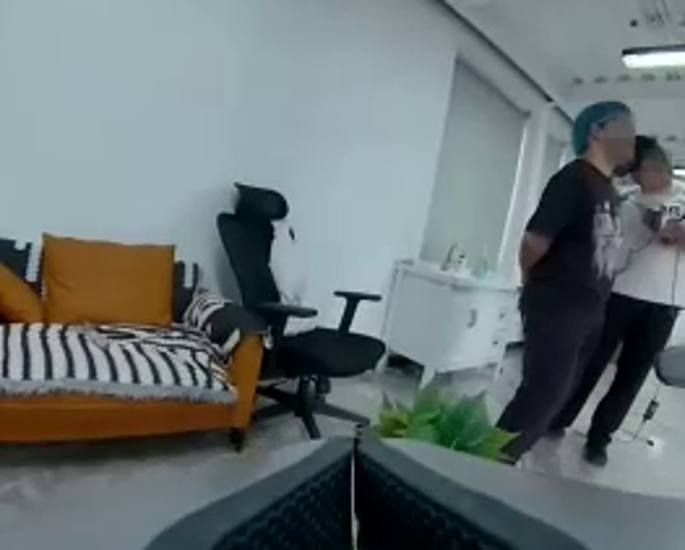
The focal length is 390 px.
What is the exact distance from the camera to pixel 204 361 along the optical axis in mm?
1357

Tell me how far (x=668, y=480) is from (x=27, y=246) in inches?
132.16

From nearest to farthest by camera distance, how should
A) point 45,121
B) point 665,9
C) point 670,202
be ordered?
point 45,121 → point 670,202 → point 665,9

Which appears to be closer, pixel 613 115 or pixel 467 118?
pixel 613 115

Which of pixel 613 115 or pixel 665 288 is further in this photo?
pixel 665 288

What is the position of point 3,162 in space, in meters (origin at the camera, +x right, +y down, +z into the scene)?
(-1.330, -0.419, 1.236)

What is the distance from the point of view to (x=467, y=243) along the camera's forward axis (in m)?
3.391

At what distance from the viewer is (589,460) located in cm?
190.7

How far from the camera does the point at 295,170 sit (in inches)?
81.53

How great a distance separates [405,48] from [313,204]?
1.264 metres

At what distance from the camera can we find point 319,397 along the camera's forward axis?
1.802 metres

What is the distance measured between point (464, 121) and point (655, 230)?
1.897 metres

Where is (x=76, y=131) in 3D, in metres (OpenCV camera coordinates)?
(-1.095, -0.575, 1.386)

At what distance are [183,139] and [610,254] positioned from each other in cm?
186.9

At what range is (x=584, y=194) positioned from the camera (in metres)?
1.286

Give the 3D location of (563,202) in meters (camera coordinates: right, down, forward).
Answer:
(0.810, -0.260, 1.312)

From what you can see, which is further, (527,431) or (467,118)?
(467,118)

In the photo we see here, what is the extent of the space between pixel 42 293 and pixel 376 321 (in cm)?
200.0

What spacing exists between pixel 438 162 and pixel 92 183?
7.787 ft

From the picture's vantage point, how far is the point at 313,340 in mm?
1696

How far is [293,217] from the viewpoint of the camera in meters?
2.125

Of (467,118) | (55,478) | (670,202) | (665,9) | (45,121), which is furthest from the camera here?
(467,118)

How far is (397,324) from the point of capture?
2.715 meters
